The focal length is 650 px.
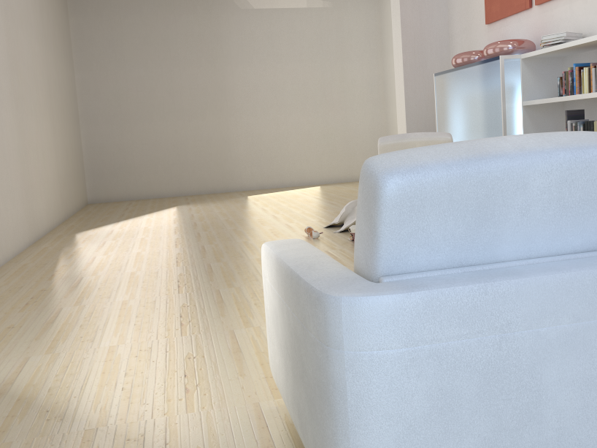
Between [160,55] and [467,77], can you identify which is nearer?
[467,77]

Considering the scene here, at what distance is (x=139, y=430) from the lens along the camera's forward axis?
209 cm

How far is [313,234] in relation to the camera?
18.5ft

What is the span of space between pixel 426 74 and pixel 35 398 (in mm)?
7533

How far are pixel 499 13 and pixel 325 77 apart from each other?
4.64 meters

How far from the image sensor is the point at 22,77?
22.3ft

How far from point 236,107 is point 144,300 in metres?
8.01

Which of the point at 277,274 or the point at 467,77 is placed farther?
the point at 467,77

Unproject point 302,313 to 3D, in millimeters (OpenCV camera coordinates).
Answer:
(10, 203, 1484)

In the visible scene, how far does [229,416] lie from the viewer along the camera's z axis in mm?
2140

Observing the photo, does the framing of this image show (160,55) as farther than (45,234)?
Yes

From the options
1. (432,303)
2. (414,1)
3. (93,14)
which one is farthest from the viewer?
(93,14)

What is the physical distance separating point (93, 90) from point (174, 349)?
9012mm

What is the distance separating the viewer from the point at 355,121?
11875 mm

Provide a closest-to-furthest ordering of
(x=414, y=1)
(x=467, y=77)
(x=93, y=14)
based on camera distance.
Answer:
(x=467, y=77) → (x=414, y=1) → (x=93, y=14)

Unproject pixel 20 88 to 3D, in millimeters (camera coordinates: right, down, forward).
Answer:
(-2825, -1374, 6647)

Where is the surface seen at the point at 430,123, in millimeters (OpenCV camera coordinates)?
(1864, -1417, 8997)

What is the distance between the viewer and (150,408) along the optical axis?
2259 mm

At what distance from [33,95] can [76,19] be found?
4.02 metres

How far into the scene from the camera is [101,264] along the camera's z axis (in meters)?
5.13

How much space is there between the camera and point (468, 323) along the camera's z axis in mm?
1299

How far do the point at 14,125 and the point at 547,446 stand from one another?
19.8 ft

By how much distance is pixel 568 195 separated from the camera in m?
1.41
